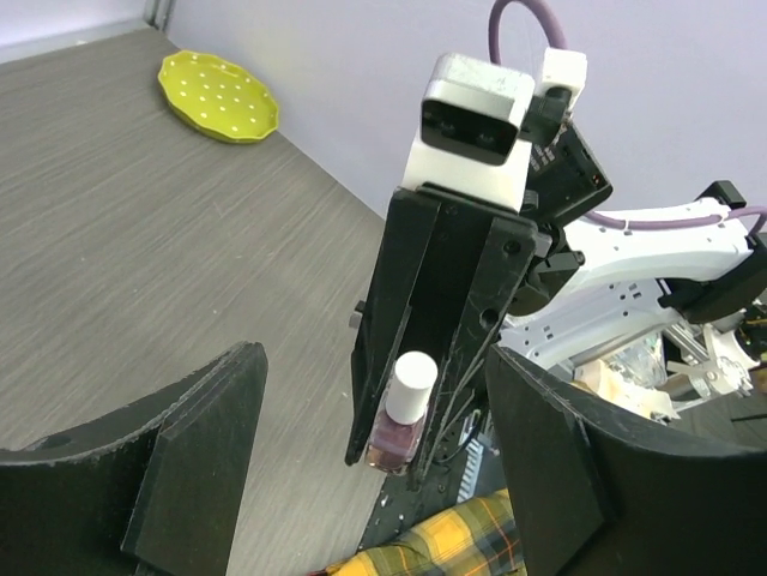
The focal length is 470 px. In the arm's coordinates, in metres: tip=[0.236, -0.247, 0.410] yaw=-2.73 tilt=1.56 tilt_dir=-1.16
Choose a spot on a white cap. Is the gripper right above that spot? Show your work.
White cap: at (414, 375)
Going straight down, the gripper lands at: (148, 555)
Offset right in the picture ≈ 0.025 m
Offset up in the picture ≈ 0.004 m
Picture right, in the arm's axes = (cos(yaw), sin(yaw)) = (cos(-2.73), sin(-2.73)) = (-0.916, -0.400)
Picture up, in the arm's axes = (-sin(yaw), cos(yaw)) = (0.400, -0.916)
Move = offset right * picture right + offset up * picture up = 0.025 * (-0.916, -0.400) + 0.004 * (0.400, -0.916) = (-0.021, -0.014) m
New position = tip + move = (0.236, -0.247) + (-0.021, -0.014) = (0.215, -0.261) m
Distance to move = sqrt((-0.021)^2 + (-0.014)^2) = 0.025 m
Lined up (within 0.02 m)? 0.025 >= 0.02, so no
